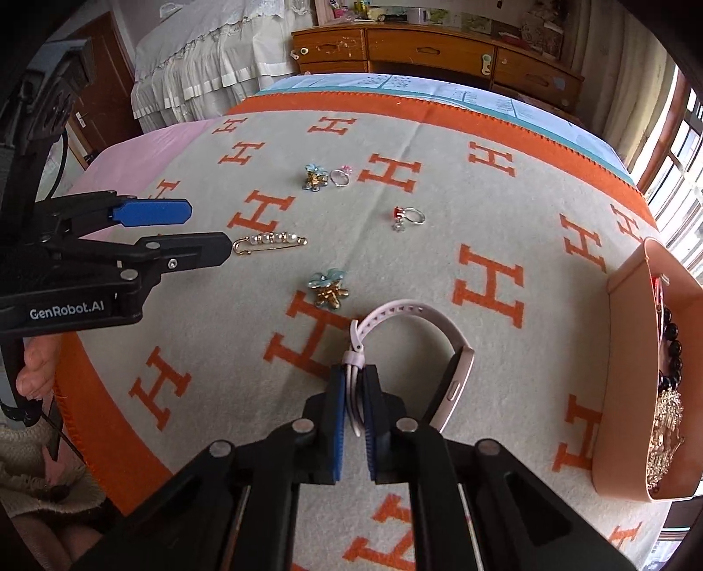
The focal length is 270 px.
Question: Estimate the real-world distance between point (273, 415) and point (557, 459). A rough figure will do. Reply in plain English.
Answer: The Euclidean distance from point (273, 415) to point (557, 459) measures 16 cm.

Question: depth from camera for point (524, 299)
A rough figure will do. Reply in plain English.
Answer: The distance from the camera to point (524, 299) is 14 cm.

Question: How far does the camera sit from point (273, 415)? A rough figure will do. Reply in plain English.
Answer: The image puts point (273, 415) at a depth of 13 cm.

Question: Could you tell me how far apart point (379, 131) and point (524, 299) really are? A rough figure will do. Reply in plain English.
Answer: Between point (379, 131) and point (524, 299), the distance is 21 cm.

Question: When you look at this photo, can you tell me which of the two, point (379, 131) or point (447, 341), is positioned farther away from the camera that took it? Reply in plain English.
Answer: Of point (379, 131) and point (447, 341), the camera is farther from point (379, 131).

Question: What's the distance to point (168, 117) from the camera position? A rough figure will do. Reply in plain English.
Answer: From the viewpoint of this photo, point (168, 117) is 115 cm away.

